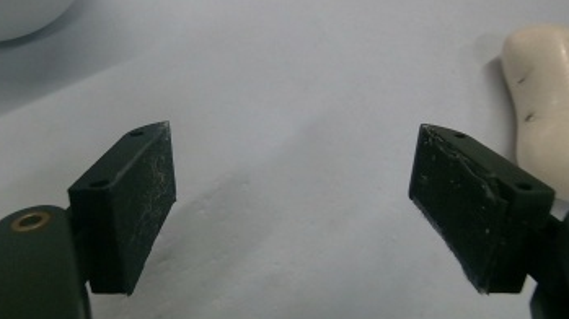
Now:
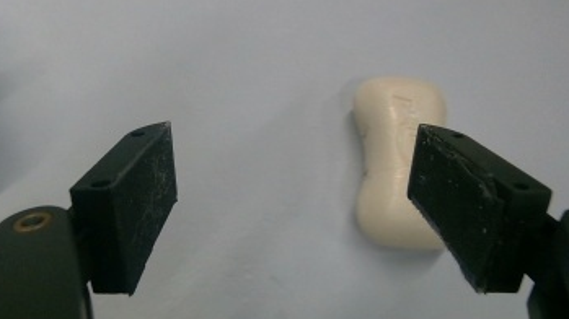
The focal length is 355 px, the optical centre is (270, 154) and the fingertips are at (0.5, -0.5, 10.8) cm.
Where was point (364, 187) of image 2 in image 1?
[532, 128]
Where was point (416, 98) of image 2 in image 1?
out of view
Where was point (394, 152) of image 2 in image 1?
out of view
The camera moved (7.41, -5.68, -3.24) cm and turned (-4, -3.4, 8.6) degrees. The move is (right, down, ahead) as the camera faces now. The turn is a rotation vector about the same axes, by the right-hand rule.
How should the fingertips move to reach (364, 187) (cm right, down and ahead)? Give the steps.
Match in image 1: (532, 128)
Lens distortion: small
With the camera's turn undone = (532, 128) rotated by (4, 3.4, -8.6) degrees = (560, 58)
Disparity in x = 560 - 364 = 196 px
Pixels from centre = 560 - 270 = 290 px
Depth = (focal length · move right - pixels from centre · move ahead) / disparity = (355 · 7.41 - 290 · (-3.24)) / 196 = (2630.55 - (-939.6)) / 196 = 3570.15 / 196 = 18.2 cm
Right of the camera = (x - centre x) · depth / focal length = (364 - 270) · 18.2 / 355 = 4.8 cm
Down from the camera = (y - centre y) · depth / focal length = (187 - 154) · 18.2 / 355 = 1.7 cm
From the fingertips = (right, down, depth) - fingertips = (4.8, 1.7, 18.2) - (0.5, -0.5, 10.8) = (4.3, 2.2, 7.4) cm
Would the fingertips close on that exact spot? no
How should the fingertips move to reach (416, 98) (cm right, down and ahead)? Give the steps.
Match in image 1: out of view, so can't triangulate
Depth ≈ 18.6 cm
Right of the camera = (x - centre x) · depth / focal length = (416 - 270) · 18.6 / 355 = 7.6 cm
Down from the camera = (y - centre y) · depth / focal length = (98 - 154) · 18.6 / 355 = -2.9 cm
From the fingertips = (right, down, depth) - fingertips = (7.6, -2.9, 18.6) - (0.5, -0.5, 10.8) = (7.1, -2.4, 7.8) cm
Would the fingertips close on that exact spot? no
